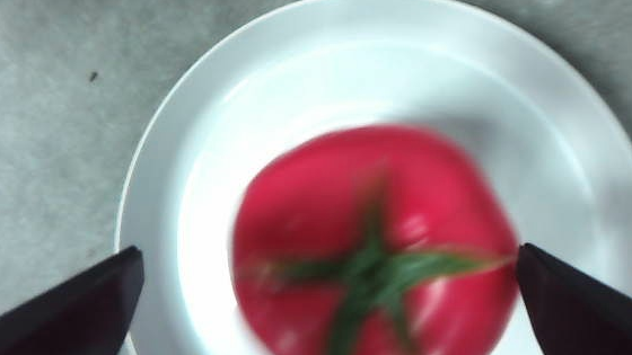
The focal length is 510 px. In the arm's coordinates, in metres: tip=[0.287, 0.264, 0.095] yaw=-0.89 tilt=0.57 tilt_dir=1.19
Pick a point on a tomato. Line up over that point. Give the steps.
Tomato: pixel (374, 258)
Going straight down, the gripper lands at: (336, 260)
Offset right in the picture ≈ 0.010 m
Offset up in the picture ≈ 0.001 m
Picture right, in the arm's axes = (cos(yaw), sin(yaw)) = (cos(-0.89), sin(-0.89)) = (0.629, -0.777)
Picture up, in the arm's axes = (-sin(yaw), cos(yaw)) = (0.777, 0.629)
Move = offset right × picture right + offset up × picture up = 0.010 × (0.629, -0.777) + 0.001 × (0.777, 0.629) = (0.007, -0.007) m
Goal = tip + move = (0.287, 0.264) + (0.007, -0.007) = (0.294, 0.257) m
Distance to move = √(0.007² + (-0.007)²) = 0.010 m
Lined up to begin with (within 0.02 m)? 0.010 < 0.02, so yes
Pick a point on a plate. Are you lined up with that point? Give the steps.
Plate: pixel (242, 95)
Going straight down, the gripper lands at: (336, 260)
Offset right in the picture ≈ -0.055 m
Offset up in the picture ≈ 0.055 m
Picture right, in the arm's axes = (cos(yaw), sin(yaw)) = (cos(-0.89), sin(-0.89)) = (0.629, -0.777)
Picture up, in the arm's axes = (-sin(yaw), cos(yaw)) = (0.777, 0.629)
Move = offset right × picture right + offset up × picture up = -0.055 × (0.629, -0.777) + 0.055 × (0.777, 0.629) = (0.008, 0.077) m
Goal = tip + move = (0.287, 0.264) + (0.008, 0.077) = (0.295, 0.341) m
Distance to move = √(0.008² + 0.077²) = 0.077 m
Lined up (within 0.02 m)? 0.077 ≥ 0.02, so no
